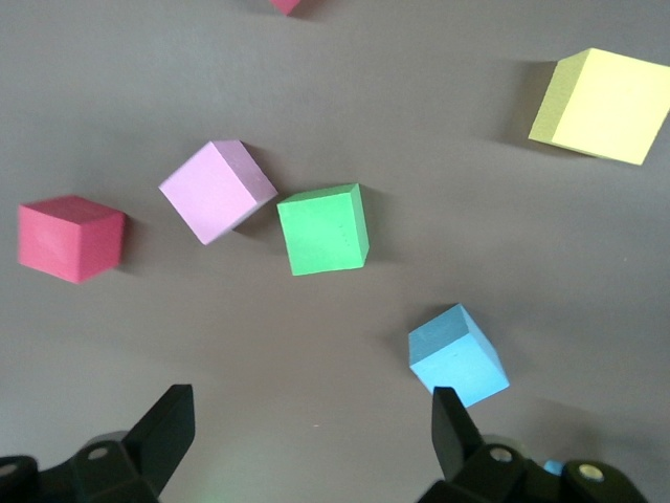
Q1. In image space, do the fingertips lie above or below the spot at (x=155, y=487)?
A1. above

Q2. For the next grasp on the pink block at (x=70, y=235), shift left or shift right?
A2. left

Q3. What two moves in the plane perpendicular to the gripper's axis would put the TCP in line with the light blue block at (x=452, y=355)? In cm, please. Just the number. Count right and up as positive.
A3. +10.6, -3.6

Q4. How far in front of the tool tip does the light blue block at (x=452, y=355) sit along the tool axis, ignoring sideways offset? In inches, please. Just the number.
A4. 6.8

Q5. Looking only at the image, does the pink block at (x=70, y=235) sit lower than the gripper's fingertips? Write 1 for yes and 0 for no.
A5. 0

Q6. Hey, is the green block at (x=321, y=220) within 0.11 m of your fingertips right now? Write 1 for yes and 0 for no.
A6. 0

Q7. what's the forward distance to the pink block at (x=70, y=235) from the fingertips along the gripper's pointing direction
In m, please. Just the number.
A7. 0.205

